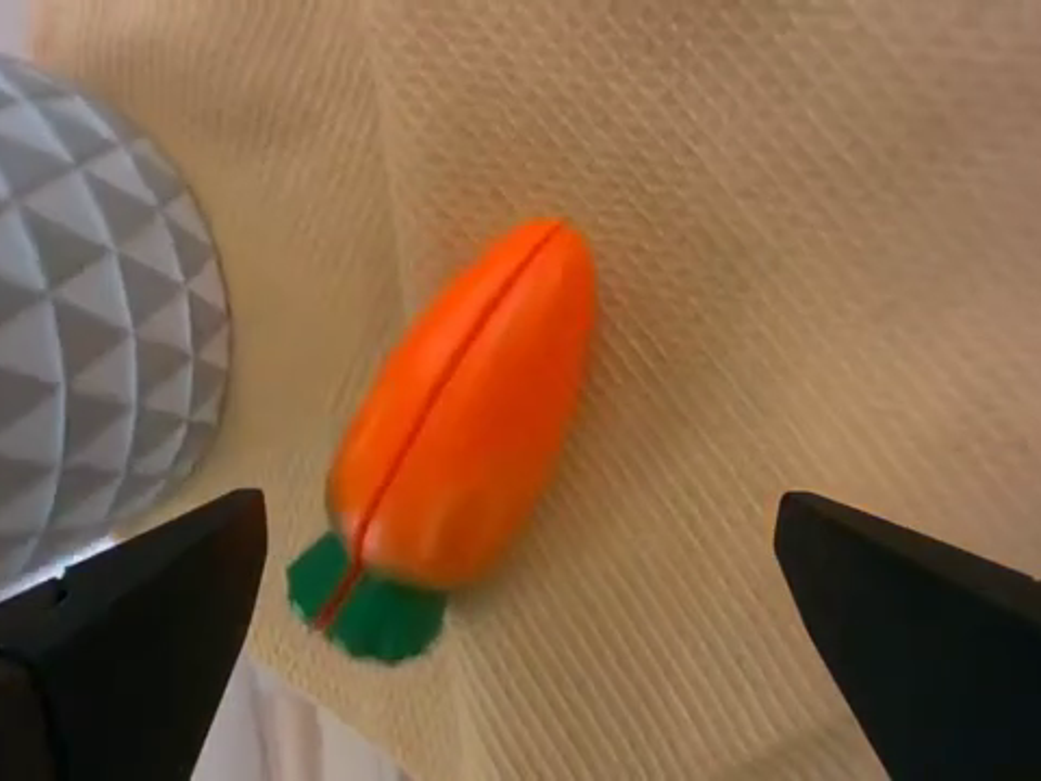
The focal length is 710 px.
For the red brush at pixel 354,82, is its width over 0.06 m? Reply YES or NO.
not in the image
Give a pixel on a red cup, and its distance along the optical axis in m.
not visible
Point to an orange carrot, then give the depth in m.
456,434, 0.133 m
